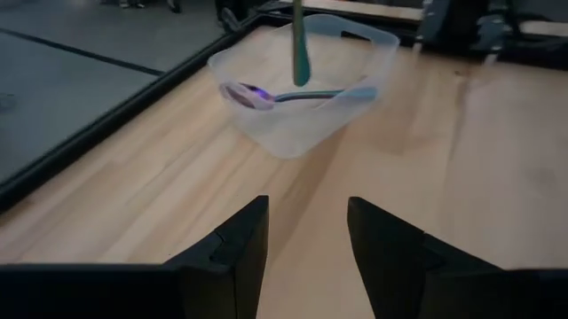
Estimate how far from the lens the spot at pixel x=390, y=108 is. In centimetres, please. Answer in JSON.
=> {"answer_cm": 37.4}
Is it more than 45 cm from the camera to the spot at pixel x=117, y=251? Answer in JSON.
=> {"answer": false}
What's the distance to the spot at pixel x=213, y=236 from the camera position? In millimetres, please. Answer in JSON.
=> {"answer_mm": 72}
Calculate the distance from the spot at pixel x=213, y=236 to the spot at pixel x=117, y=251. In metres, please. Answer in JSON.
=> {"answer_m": 0.233}
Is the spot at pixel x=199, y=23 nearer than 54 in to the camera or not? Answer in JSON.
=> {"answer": false}
